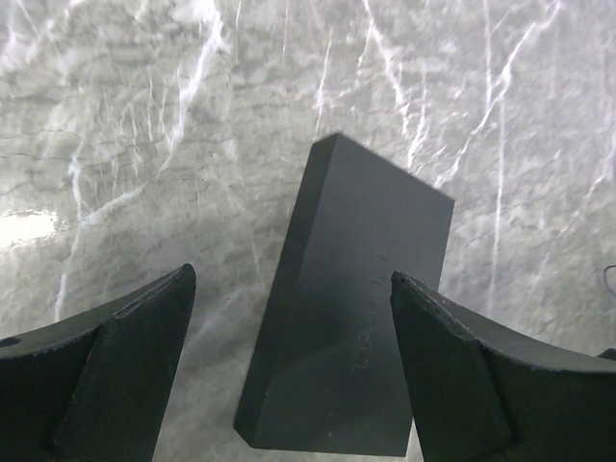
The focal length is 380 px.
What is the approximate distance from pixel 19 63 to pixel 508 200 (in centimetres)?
33.8

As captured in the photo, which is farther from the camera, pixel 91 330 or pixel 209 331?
pixel 209 331

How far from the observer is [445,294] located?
273 millimetres

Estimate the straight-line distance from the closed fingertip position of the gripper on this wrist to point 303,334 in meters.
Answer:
0.045

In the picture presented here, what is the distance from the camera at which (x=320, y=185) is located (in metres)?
0.194

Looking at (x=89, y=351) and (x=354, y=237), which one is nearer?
(x=89, y=351)

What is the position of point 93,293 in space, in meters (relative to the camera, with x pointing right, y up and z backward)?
(-0.090, -0.025, -0.158)

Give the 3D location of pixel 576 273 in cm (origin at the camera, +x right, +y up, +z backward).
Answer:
(27.4, -4.1, -37.8)

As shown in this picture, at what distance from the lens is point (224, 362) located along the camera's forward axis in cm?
18.6

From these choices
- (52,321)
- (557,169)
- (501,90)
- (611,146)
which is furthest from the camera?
(611,146)

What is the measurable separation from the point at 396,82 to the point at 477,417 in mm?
232

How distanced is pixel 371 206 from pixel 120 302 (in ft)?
0.457

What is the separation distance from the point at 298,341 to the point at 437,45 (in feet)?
0.792

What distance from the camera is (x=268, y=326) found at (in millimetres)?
188

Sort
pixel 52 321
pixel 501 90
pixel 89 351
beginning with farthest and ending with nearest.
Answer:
pixel 501 90 → pixel 52 321 → pixel 89 351

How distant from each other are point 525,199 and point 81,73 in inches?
13.50

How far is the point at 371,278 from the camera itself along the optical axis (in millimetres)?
205

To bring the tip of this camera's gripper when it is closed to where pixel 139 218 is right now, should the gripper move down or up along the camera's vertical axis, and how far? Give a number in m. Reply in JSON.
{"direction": "up", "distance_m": 0.025}

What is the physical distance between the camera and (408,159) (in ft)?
0.853

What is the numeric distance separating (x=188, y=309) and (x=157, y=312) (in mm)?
28

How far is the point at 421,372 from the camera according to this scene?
0.109m

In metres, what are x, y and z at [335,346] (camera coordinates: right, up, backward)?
(0.015, -0.057, -0.190)

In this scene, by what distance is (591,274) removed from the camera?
396 millimetres

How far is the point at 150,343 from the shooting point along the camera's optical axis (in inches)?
4.28

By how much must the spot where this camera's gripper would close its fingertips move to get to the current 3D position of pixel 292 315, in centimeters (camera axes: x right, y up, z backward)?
(-0.1, -2.1, -2.9)

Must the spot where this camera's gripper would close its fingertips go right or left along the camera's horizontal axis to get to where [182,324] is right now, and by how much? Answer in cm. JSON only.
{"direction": "left", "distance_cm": 3.9}

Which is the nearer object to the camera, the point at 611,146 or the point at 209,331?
the point at 209,331
